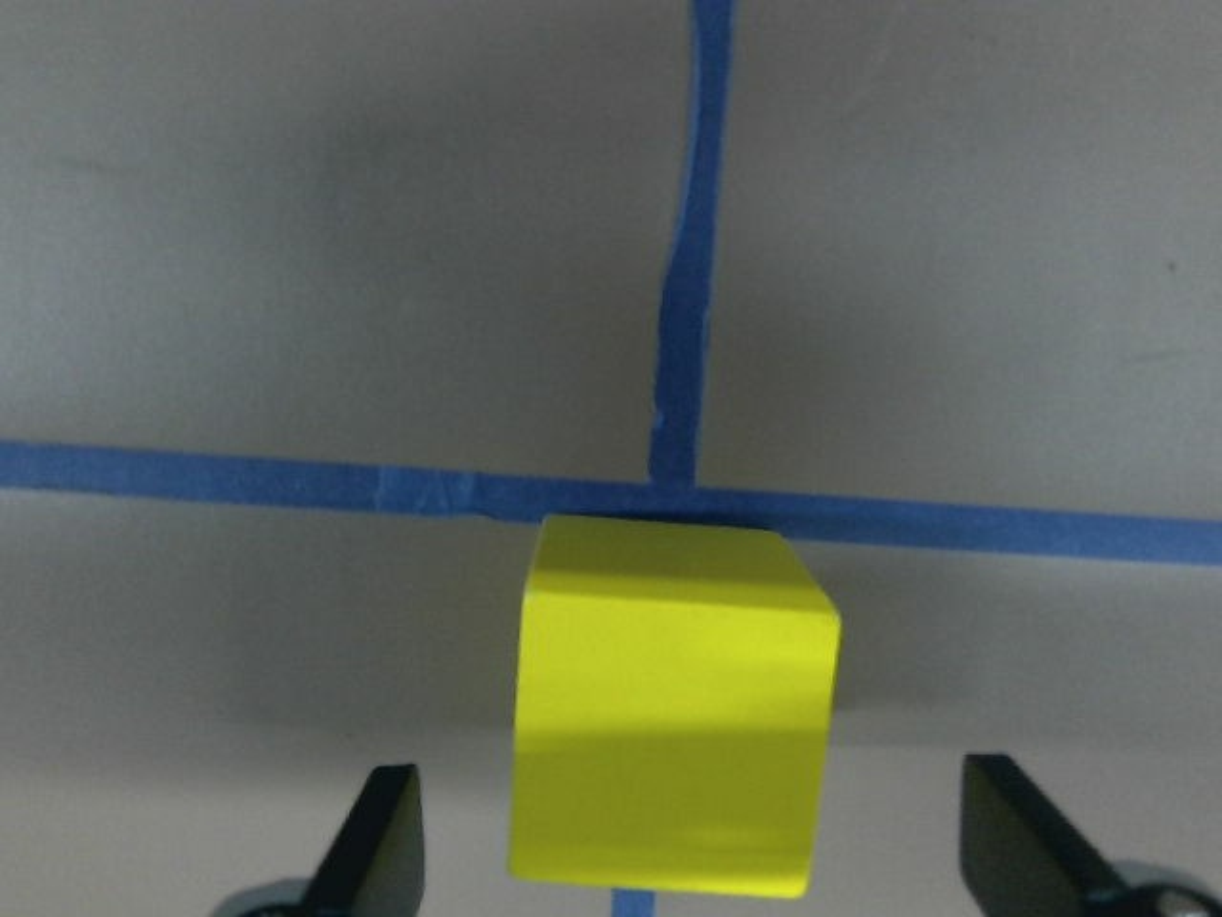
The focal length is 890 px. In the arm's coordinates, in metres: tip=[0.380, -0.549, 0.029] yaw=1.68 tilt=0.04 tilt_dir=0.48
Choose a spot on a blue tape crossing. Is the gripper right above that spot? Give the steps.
Blue tape crossing: at (680, 493)
Going straight down, the gripper lands at: (684, 779)
Gap right in the picture: about 0.003 m
Gap up in the picture: about 0.046 m
Picture right, in the arm's axes = (cos(yaw), sin(yaw)) = (cos(1.68), sin(1.68)) = (-0.109, 0.994)
Picture up, in the arm's axes = (-sin(yaw), cos(yaw)) = (-0.994, -0.109)
Move = gap right * picture right + gap up * picture up = 0.003 * (-0.109, 0.994) + 0.046 * (-0.994, -0.109) = (-0.046, -0.002) m
New position = tip + move = (0.380, -0.549) + (-0.046, -0.002) = (0.334, -0.551) m
Distance to move = sqrt((-0.046)^2 + (-0.002)^2) = 0.046 m
Lined up (within 0.02 m)? 0.046 >= 0.02, so no
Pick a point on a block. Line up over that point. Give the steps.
Block: at (669, 707)
Going straight down, the gripper lands at: (684, 779)
Gap right in the picture: about -0.004 m
Gap up in the picture: about 0.022 m
Picture right, in the arm's axes = (cos(yaw), sin(yaw)) = (cos(1.68), sin(1.68)) = (-0.109, 0.994)
Picture up, in the arm's axes = (-sin(yaw), cos(yaw)) = (-0.994, -0.109)
Move = gap right * picture right + gap up * picture up = -0.004 * (-0.109, 0.994) + 0.022 * (-0.994, -0.109) = (-0.021, -0.006) m
New position = tip + move = (0.380, -0.549) + (-0.021, -0.006) = (0.359, -0.555) m
Distance to move = sqrt((-0.021)^2 + (-0.006)^2) = 0.022 m
Already lined up (within 0.02 m)? 0.022 >= 0.02, so no
